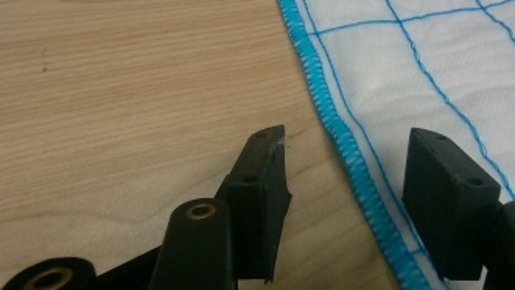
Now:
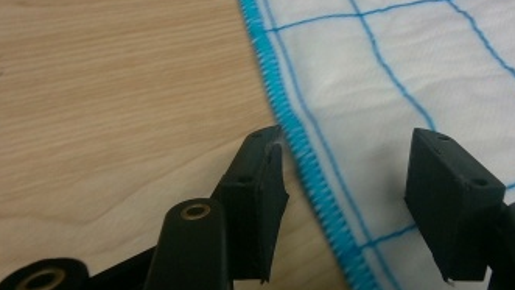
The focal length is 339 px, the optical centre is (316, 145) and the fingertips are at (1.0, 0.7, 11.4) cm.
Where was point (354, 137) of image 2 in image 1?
[402, 144]
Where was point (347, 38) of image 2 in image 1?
[389, 44]
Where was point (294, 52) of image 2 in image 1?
[338, 56]
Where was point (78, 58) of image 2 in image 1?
[121, 56]
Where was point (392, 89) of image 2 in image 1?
[435, 97]
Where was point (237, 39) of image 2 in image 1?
[279, 42]
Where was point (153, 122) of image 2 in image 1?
[200, 122]
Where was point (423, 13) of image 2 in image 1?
[461, 21]
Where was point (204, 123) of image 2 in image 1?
[251, 125]
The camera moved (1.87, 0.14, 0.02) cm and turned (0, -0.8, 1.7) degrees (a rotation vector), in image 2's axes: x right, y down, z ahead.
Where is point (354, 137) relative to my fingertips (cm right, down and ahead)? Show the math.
Match in image 1: (402, 144)
Lens distortion: small
Without the rotation = (402, 144) rotated by (0, 0.8, -1.7) degrees = (407, 141)
Shift in x = 407 - 354 = 53 px
Pixels from centre = 407 - 316 = 91 px
Depth = (focal length * move right - pixels from centre * move ahead) / shift = (339 * 1.87 - 91 * 0.02) / 53 = (633.93 - 1.82) / 53 = 632.11 / 53 = 11.9 cm
Right of the camera = (x - centre x) * depth / focal length = (354 - 316) * 11.9 / 339 = 1.3 cm
Down from the camera = (y - centre y) * depth / focal length = (137 - 145) * 11.9 / 339 = -0.3 cm
From the fingertips = (right, down, depth) - fingertips = (1.3, -0.3, 11.9) - (1.0, 0.7, 11.4) = (0.3, -1.0, 0.5) cm
Between the fingers? maybe
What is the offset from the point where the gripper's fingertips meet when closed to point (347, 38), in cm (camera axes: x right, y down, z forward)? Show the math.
Match in image 1: (389, 44)
Lens distortion: small
Without the rotation = (389, 44) rotated by (0, 0.8, -1.7) degrees = (391, 41)
Shift in x = 391 - 347 = 44 px
Pixels from centre = 391 - 316 = 75 px
Depth = (focal length * move right - pixels from centre * move ahead) / shift = (339 * 1.87 - 75 * 0.02) / 44 = (633.93 - 1.5) / 44 = 632.43 / 44 = 14.4 cm
Right of the camera = (x - centre x) * depth / focal length = (347 - 316) * 14.4 / 339 = 1.3 cm
Down from the camera = (y - centre y) * depth / focal length = (38 - 145) * 14.4 / 339 = -4.5 cm
From the fingertips = (right, down, depth) - fingertips = (1.3, -4.5, 14.4) - (1.0, 0.7, 11.4) = (0.3, -5.2, 3.0) cm
Between the fingers? no
